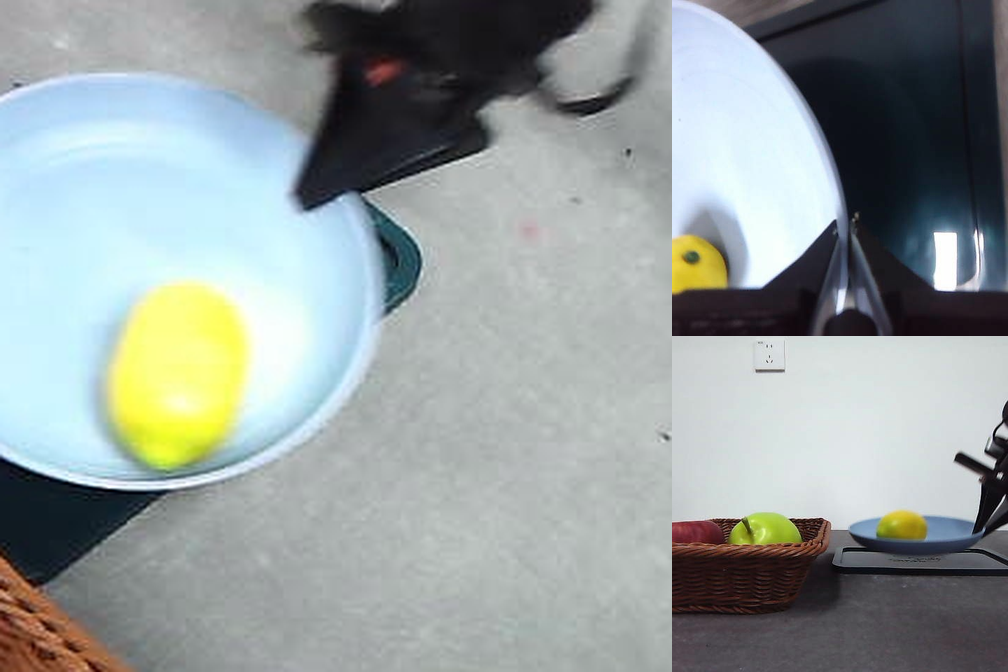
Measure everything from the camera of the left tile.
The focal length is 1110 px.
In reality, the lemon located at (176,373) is 5.7 centimeters wide.
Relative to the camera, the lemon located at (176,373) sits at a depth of 44.3 centimeters.
